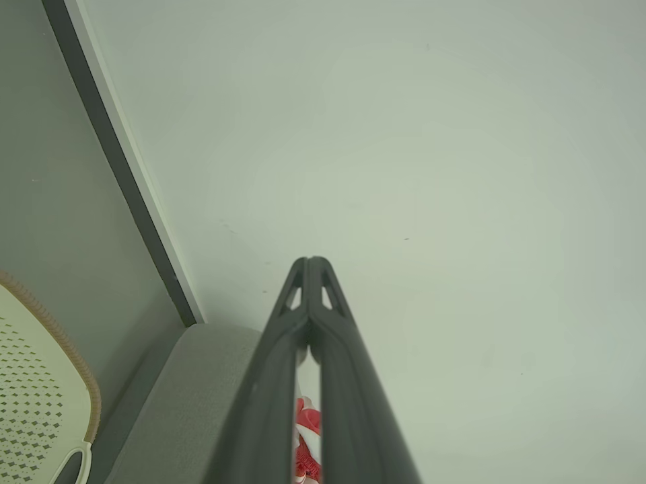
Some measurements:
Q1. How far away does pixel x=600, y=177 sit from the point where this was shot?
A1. 61 centimetres.

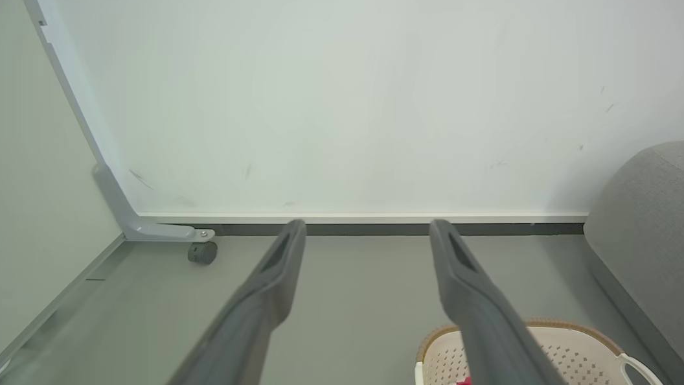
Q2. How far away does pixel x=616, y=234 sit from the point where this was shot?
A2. 55 centimetres.

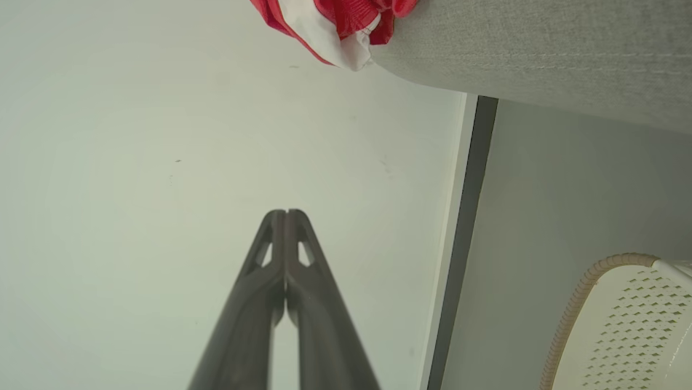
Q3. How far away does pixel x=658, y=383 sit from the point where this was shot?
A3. 46 centimetres.

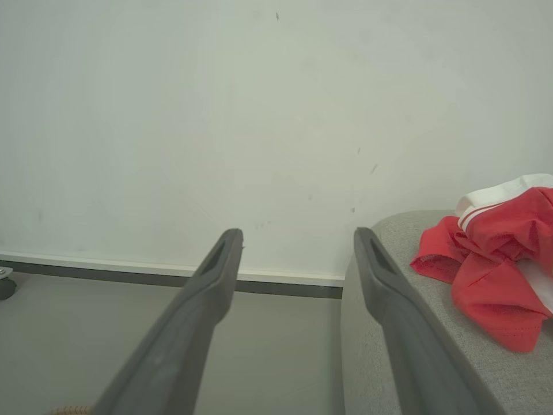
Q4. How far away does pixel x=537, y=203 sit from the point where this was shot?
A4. 19 centimetres.

